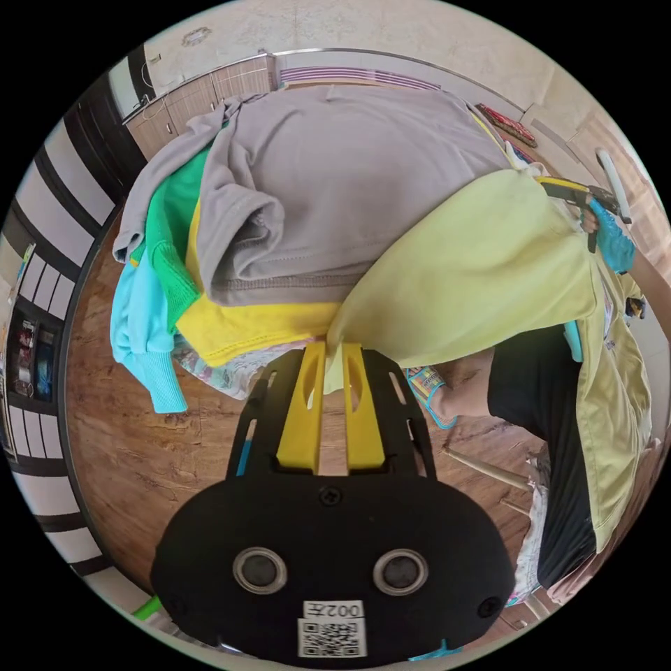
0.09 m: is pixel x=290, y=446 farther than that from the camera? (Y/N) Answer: N.
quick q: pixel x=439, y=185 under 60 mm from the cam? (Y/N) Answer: N.
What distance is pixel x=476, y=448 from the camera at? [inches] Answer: The depth is 29.1 in.
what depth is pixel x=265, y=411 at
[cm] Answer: Depth: 7.7 cm.
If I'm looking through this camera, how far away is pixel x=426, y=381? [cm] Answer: Approximately 74.4 cm.
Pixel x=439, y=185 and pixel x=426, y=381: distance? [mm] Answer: roughly 732 mm
